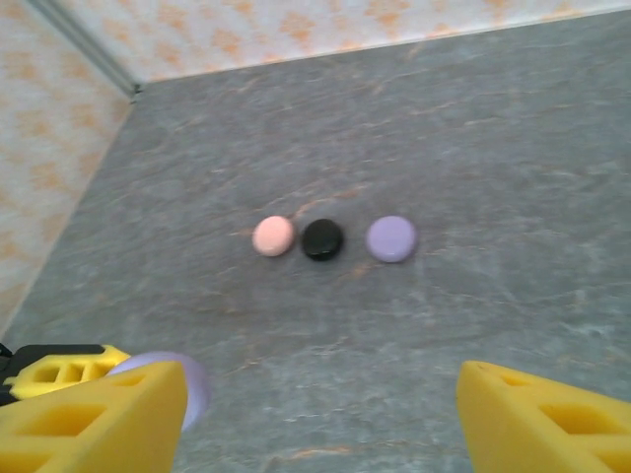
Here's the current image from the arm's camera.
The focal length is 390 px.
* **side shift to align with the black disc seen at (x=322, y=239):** 0.3 centimetres to the right
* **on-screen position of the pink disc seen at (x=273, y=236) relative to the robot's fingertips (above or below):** above
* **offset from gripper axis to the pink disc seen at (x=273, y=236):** 5.4 centimetres to the left, 12.6 centimetres down
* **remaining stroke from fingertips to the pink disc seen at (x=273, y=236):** 33.2 centimetres
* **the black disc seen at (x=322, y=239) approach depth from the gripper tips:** 30.4 centimetres
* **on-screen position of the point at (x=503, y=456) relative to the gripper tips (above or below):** below
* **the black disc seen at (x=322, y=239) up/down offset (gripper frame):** 11.7 centimetres down
